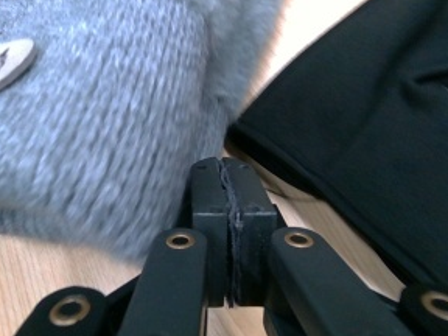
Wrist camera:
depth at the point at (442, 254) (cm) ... 11.0
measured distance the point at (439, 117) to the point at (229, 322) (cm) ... 9.8
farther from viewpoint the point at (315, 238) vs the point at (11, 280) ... point at (11, 280)
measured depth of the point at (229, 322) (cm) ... 11.5
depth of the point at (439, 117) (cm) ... 11.9
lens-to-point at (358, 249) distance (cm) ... 12.1
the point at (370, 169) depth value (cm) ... 11.7
